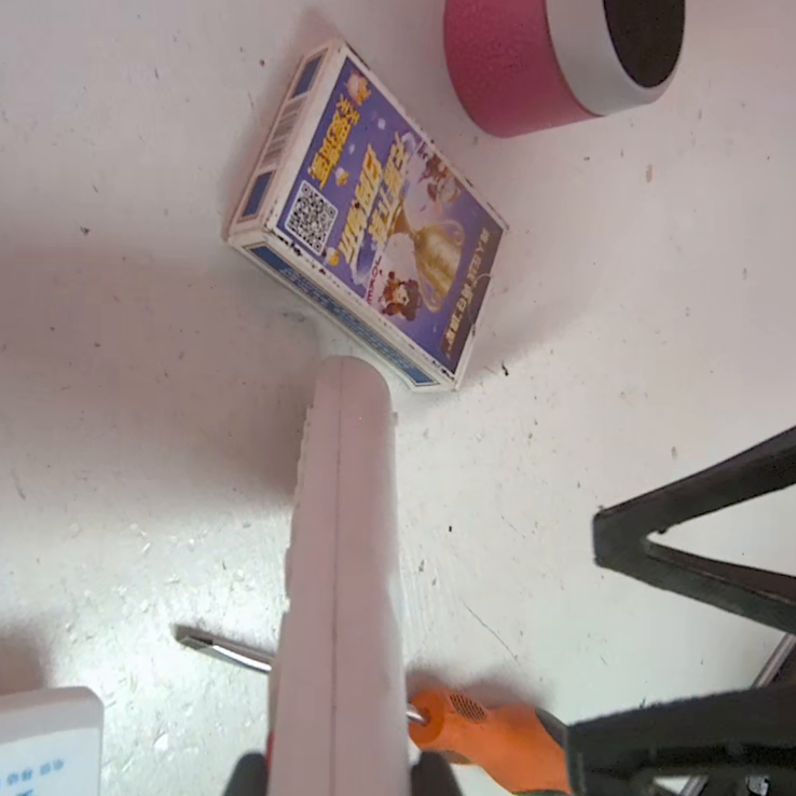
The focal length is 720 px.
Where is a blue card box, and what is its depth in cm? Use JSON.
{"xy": [374, 223], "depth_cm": 21.0}
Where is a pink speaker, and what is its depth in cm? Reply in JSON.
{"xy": [558, 15], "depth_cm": 21.9}
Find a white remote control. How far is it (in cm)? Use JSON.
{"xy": [340, 560], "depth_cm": 11.5}
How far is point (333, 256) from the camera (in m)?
0.201
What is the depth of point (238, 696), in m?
0.211
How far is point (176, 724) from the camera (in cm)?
19.8
